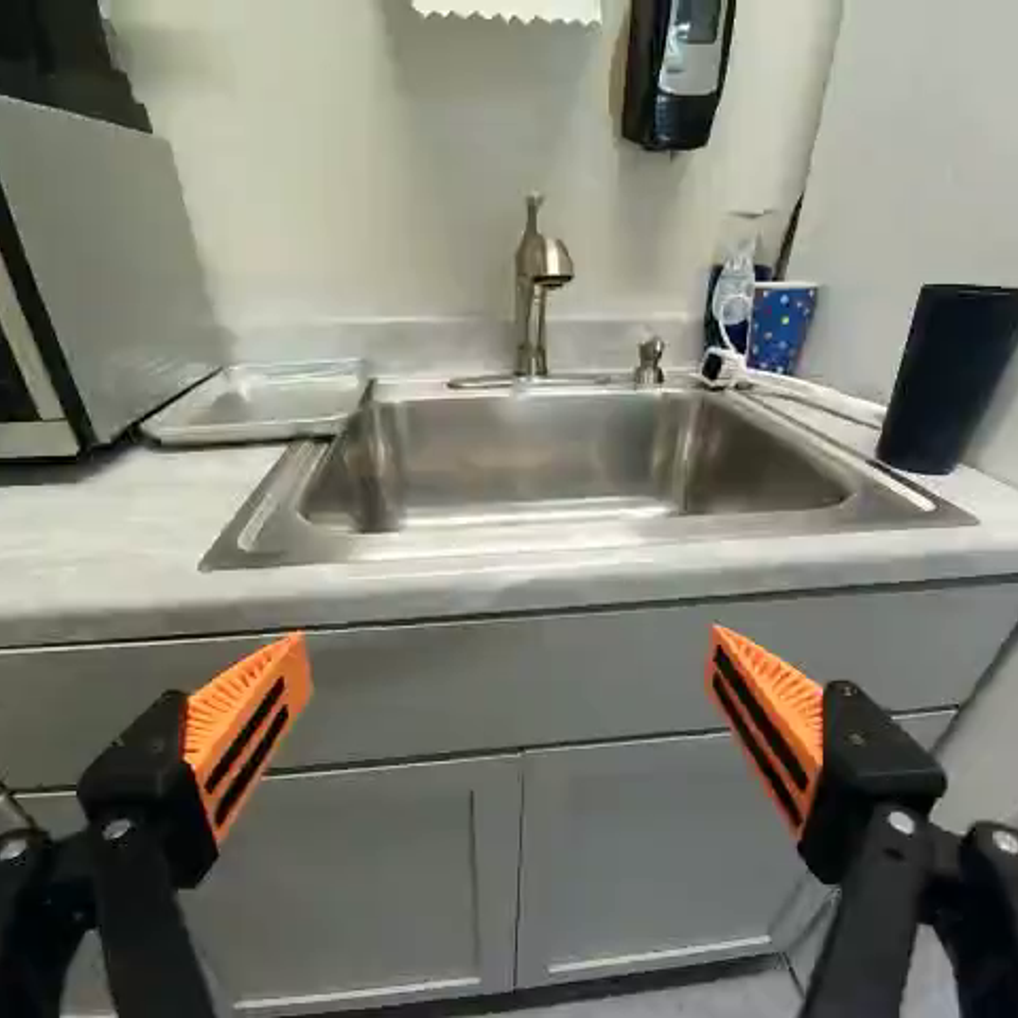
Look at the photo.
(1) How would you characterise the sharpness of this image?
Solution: Somewhat soft, with slight blurring.
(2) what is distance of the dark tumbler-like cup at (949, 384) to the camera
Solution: 46.0 cm.
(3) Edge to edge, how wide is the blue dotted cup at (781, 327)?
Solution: 7.9 cm.
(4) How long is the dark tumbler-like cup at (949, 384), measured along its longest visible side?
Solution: 17.0 cm.
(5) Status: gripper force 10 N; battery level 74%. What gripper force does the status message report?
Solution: 10 N
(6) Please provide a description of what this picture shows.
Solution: The picture shows a metal sink set in a light countertop above grey cabinets, with a tray to the left, cups to the right, and two orange-tipped gripper fingers in the foreground.
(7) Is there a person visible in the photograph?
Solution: No, there is not.
